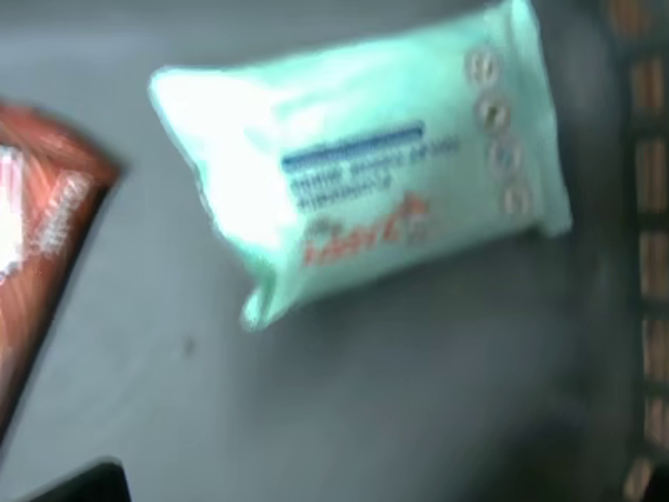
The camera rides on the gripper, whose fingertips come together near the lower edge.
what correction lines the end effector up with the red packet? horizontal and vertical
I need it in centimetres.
Left by 10 centimetres, up by 4 centimetres.
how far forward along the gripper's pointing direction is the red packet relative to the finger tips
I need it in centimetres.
Roughly 8 centimetres.
